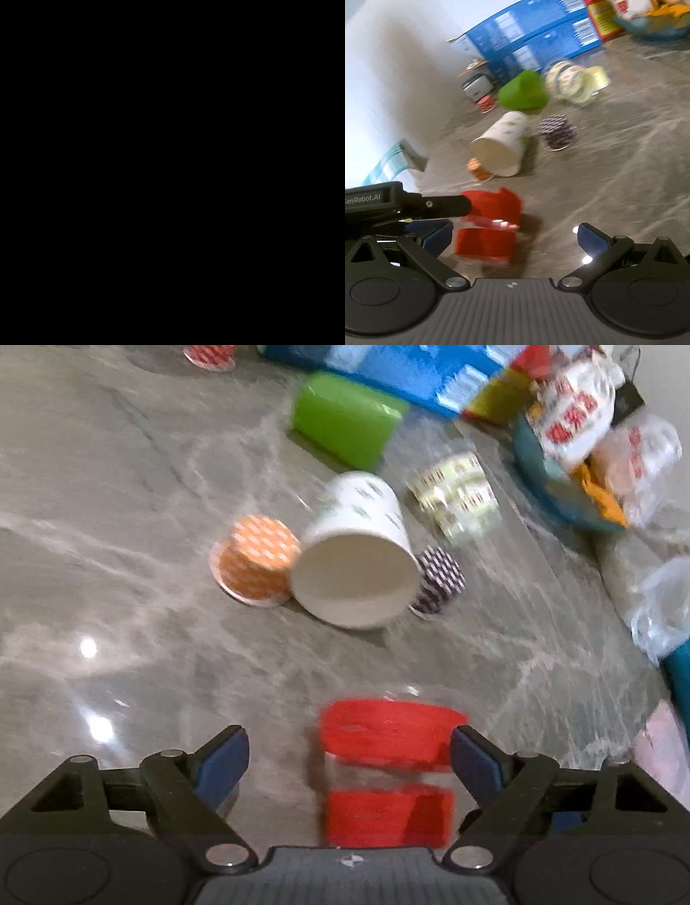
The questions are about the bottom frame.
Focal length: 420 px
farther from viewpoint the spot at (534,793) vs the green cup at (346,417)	the green cup at (346,417)
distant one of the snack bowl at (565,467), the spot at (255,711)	the snack bowl at (565,467)
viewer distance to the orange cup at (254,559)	205 millimetres
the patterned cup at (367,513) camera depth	211 millimetres
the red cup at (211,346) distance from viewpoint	304 millimetres
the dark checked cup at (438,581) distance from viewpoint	270 millimetres
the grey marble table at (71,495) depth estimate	197 millimetres
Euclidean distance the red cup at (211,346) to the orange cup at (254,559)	257 millimetres
